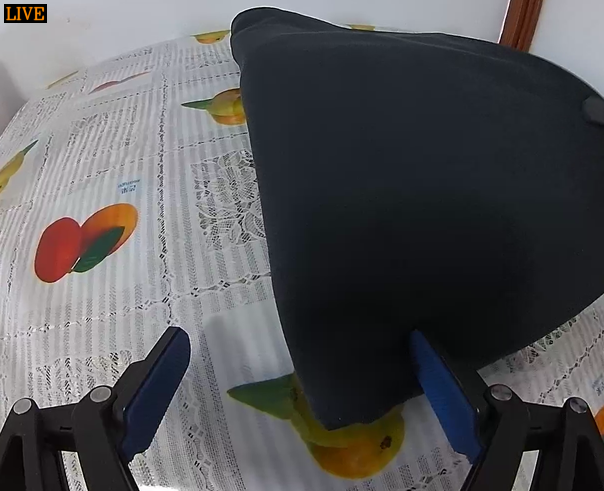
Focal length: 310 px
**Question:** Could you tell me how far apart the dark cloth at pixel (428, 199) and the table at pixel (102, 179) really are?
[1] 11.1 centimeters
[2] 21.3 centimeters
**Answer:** 2

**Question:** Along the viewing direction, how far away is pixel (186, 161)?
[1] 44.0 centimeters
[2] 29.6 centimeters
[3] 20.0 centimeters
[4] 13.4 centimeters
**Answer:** 3

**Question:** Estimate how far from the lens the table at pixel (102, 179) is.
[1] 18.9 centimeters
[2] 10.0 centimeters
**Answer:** 1

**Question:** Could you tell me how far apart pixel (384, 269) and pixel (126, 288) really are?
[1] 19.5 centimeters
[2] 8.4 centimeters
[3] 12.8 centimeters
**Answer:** 3

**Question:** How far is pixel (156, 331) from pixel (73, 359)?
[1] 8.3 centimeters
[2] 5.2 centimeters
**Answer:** 2

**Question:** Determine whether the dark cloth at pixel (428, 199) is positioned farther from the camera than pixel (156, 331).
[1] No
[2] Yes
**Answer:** 1

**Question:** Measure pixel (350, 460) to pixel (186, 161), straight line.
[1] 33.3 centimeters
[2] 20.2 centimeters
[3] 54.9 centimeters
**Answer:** 2

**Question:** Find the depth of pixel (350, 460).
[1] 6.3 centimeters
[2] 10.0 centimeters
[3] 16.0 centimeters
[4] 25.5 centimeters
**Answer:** 2

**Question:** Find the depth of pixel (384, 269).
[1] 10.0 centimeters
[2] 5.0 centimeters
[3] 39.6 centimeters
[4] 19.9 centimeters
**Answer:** 1

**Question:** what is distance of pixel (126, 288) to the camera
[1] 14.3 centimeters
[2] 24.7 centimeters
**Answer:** 1

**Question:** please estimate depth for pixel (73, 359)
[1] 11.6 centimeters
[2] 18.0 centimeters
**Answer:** 1

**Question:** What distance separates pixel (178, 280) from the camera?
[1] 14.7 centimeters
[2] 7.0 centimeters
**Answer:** 1

